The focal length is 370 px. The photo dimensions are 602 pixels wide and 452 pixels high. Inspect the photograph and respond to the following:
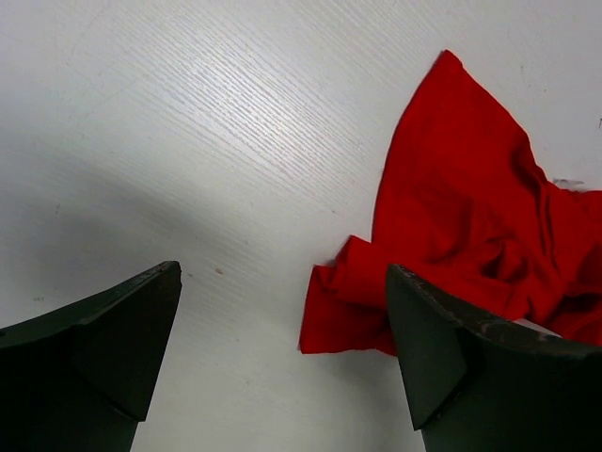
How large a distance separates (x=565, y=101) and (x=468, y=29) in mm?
135

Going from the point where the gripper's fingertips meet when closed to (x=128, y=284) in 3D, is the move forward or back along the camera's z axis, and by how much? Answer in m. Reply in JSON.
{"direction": "back", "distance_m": 0.034}

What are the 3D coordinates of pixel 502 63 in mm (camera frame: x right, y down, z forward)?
(183, -145, 320)

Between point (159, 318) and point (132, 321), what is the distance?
21mm

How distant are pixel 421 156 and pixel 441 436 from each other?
10.18 inches

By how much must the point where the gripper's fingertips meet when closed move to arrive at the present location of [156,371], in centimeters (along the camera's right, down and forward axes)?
(-4.2, 3.2, -2.3)

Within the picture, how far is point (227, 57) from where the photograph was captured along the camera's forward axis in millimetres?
248

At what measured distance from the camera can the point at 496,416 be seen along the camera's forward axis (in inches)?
2.66

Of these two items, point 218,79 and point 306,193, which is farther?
point 306,193

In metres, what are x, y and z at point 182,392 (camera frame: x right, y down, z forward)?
(-0.090, 0.131, 0.297)

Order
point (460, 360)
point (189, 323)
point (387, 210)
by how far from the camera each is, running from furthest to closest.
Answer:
point (387, 210) > point (189, 323) > point (460, 360)

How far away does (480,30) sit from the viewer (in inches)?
12.00

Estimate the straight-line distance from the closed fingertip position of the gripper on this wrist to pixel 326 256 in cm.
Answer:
16.3

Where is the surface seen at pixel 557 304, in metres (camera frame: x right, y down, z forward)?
(0.258, 0.073, 0.358)

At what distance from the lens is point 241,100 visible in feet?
0.845

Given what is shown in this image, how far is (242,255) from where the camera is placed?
28.5cm

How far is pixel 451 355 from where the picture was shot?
0.281ft

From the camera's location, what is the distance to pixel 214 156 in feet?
0.856

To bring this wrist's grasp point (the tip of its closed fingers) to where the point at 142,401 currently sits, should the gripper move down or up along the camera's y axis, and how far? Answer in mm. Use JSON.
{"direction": "down", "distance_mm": 37}

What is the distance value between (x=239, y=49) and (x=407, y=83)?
137mm

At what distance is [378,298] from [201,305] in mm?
148

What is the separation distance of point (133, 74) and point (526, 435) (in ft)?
0.849

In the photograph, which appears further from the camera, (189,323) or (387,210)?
(387,210)

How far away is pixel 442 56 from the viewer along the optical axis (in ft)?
0.977

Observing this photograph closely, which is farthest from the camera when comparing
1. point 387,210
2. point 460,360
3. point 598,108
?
point 598,108

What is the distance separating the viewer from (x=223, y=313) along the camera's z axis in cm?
29.2

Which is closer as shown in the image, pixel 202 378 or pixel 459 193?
pixel 202 378
